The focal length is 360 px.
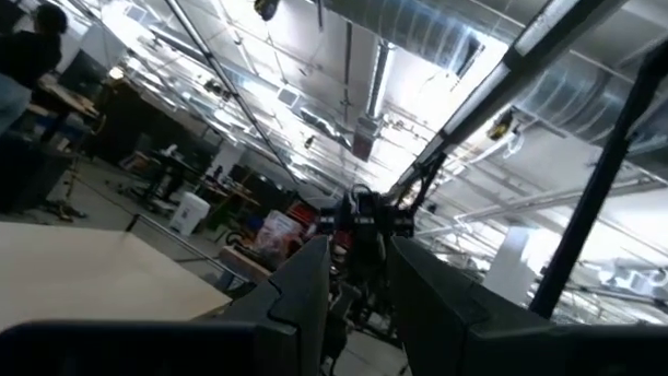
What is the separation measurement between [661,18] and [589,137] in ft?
2.932

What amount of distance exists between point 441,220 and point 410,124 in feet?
4.966

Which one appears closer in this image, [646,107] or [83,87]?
[646,107]

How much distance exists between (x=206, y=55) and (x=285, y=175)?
6.227ft

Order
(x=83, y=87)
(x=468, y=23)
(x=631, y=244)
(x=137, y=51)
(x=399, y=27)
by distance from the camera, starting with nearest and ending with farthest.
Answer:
1. (x=468, y=23)
2. (x=399, y=27)
3. (x=631, y=244)
4. (x=83, y=87)
5. (x=137, y=51)

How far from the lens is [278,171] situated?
497.6 cm

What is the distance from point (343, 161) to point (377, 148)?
52.0cm

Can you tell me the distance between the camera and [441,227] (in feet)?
15.743

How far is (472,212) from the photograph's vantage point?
180.63 inches

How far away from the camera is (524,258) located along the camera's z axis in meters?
3.922

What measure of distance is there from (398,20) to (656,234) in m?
3.068

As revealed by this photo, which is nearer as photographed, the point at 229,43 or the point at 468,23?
the point at 468,23

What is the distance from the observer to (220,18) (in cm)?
417.0

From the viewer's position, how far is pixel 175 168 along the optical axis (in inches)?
187.49

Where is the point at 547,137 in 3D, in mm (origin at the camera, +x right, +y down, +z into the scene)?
(1838, -438, 3046)

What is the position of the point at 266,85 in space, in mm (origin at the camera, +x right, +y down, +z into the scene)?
(-938, -1413, 4899)

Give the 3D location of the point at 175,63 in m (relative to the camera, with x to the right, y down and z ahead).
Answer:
(-2.167, -1.696, 4.809)

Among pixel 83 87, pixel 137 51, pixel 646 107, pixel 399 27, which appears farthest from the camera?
pixel 137 51

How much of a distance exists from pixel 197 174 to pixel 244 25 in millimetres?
2011

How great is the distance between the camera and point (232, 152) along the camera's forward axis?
4901 millimetres

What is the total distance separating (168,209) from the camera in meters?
4.729

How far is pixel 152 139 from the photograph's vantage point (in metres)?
4.746

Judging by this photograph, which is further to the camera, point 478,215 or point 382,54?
point 478,215
